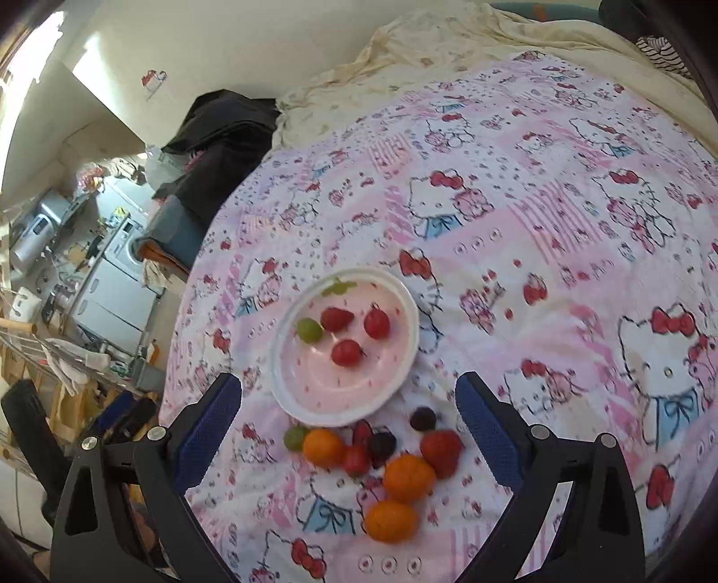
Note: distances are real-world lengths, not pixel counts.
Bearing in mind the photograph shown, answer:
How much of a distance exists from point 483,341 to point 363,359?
13.4 centimetres

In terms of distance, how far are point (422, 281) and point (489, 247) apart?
0.085m

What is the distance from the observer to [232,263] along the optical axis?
51.5 cm

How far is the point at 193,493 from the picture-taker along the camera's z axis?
0.890 ft

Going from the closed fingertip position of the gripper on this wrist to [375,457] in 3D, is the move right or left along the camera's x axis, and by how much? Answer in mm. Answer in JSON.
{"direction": "right", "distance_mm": 24}

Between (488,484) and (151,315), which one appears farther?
(151,315)

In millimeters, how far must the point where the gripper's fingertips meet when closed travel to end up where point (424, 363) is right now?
146

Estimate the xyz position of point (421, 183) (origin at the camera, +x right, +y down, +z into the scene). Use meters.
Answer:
(0.111, -0.173, 0.382)

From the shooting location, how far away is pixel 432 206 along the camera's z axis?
347 millimetres

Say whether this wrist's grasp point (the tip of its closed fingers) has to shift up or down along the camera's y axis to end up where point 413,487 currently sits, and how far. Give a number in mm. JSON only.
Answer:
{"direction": "down", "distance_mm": 110}

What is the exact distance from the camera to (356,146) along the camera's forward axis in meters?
0.567

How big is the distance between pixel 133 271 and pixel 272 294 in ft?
8.826

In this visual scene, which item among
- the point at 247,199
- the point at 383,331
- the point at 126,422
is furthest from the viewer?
the point at 247,199

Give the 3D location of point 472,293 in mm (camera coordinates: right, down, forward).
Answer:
(127, -5, 263)

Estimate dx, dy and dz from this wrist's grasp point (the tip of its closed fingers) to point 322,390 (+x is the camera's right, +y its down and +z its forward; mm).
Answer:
(-30, 71, 180)

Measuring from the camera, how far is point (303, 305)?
0.375m

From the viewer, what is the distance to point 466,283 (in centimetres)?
27.1

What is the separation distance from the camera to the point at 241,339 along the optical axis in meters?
0.407

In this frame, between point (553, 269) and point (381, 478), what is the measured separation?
0.254 m

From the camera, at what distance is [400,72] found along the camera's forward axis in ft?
2.642

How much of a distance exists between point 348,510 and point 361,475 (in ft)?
0.122

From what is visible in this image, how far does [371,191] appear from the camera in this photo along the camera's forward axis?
17.48 inches

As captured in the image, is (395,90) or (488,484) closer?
(488,484)

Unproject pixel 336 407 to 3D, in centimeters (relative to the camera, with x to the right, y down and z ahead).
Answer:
(-1.2, 11.7, 28.0)

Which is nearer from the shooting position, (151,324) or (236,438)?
(236,438)

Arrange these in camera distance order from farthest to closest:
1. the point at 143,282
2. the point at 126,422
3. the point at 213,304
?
the point at 143,282 > the point at 213,304 > the point at 126,422

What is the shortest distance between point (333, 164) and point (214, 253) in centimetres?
32.3
